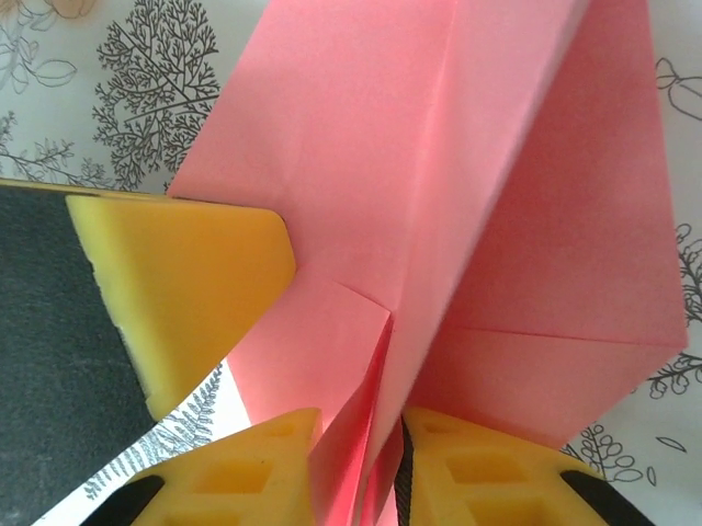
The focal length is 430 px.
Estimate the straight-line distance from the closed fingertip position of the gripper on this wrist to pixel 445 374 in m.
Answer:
0.022

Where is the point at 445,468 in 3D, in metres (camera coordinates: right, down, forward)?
(0.014, 0.032, 0.065)

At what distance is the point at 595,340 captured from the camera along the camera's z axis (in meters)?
0.086

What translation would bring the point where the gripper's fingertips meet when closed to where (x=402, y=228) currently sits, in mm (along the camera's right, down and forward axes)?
(9, -43, 3)

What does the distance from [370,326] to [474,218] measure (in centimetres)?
3.5

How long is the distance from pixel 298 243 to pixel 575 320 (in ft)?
0.206

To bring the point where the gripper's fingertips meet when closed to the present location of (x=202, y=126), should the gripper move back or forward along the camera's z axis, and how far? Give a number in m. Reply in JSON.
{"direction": "forward", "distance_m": 0.020}

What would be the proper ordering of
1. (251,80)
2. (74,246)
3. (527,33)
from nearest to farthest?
(74,246) → (527,33) → (251,80)

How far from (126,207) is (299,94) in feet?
0.178

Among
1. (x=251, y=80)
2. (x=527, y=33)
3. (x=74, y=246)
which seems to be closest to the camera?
(x=74, y=246)

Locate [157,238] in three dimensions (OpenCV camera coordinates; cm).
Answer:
(-3.0, -0.4, 6.5)

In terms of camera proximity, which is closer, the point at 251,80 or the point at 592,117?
the point at 592,117

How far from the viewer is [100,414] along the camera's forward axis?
0.061m

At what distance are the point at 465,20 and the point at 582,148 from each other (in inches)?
1.32

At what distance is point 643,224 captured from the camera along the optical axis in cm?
8.0

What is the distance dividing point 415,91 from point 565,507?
0.078 metres

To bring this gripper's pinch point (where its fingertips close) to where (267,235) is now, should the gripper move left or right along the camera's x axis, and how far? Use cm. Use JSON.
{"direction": "left", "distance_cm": 1.9}

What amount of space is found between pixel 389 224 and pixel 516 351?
1.51 inches

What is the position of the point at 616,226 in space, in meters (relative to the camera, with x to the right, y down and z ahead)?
(0.050, -0.007, 0.081)

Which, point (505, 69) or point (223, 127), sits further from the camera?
point (223, 127)

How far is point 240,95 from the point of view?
10.7 centimetres

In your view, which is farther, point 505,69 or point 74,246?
point 505,69

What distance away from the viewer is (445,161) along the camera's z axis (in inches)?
3.41

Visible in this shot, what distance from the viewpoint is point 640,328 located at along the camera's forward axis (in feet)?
0.271

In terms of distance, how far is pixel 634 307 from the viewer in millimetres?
82

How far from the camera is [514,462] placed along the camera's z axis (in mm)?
65

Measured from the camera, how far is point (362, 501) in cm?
9.5
